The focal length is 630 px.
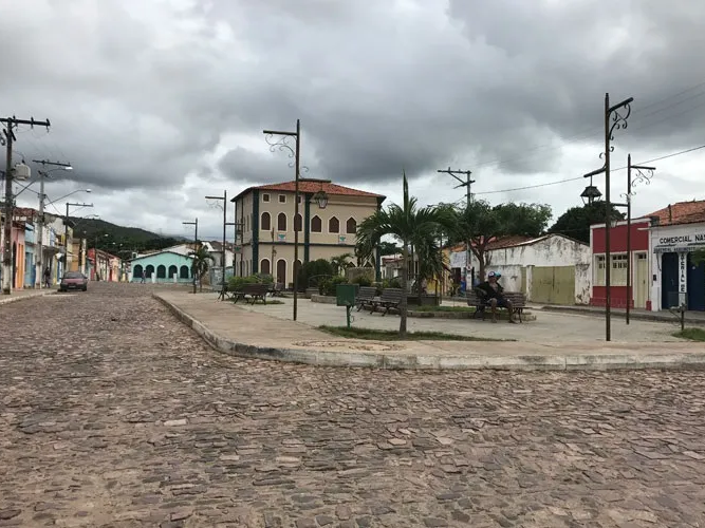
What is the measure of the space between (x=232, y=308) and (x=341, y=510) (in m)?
18.7

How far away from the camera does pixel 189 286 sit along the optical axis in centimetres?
6125

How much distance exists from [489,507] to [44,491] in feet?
8.90

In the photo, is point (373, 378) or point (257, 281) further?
point (257, 281)

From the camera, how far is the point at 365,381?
26.3 ft

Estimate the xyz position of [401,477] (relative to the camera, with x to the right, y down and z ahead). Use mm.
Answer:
(326, 1436, 4237)

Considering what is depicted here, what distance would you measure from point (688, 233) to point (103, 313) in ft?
73.2

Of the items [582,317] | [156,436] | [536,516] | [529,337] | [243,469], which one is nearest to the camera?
[536,516]

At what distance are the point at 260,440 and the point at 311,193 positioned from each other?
4553cm

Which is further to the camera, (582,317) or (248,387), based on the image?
(582,317)

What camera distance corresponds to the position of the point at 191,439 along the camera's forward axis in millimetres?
5116

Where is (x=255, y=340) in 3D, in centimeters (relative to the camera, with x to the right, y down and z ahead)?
(-170, 134, 1108)

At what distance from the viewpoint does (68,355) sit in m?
10.0

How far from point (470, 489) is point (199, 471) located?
1.82m

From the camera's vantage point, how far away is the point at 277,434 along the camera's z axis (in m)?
5.29

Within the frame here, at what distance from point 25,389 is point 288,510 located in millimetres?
4786

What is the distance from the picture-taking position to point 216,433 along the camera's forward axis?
17.4ft

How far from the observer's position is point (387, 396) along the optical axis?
7021 mm

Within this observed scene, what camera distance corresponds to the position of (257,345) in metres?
10.2

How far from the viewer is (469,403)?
664 cm

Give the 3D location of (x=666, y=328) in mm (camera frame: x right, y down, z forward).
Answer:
(8688, 1800, 17335)

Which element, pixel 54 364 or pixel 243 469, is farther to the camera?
pixel 54 364

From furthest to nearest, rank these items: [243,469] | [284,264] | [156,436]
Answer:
[284,264] → [156,436] → [243,469]
